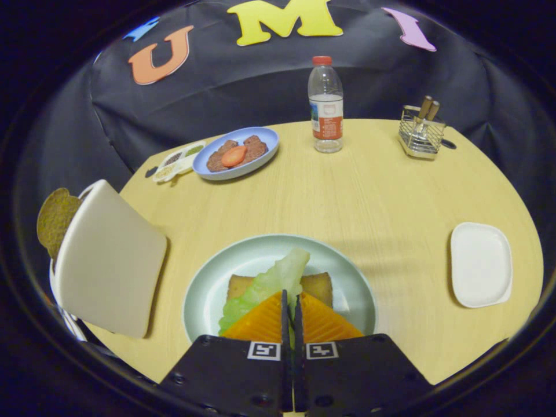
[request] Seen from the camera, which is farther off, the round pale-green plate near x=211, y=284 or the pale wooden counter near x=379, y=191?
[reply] the pale wooden counter
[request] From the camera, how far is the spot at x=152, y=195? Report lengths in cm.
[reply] roughly 39.5 centimeters
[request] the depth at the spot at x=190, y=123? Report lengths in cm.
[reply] roughly 59.9 centimeters
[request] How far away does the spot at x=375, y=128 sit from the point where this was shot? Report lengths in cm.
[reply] roughly 43.0 centimeters
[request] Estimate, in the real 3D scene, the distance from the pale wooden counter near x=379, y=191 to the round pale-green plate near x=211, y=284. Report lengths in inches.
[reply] roughly 11.5 inches
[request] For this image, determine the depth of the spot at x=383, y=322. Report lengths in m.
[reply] roughly 0.131 meters
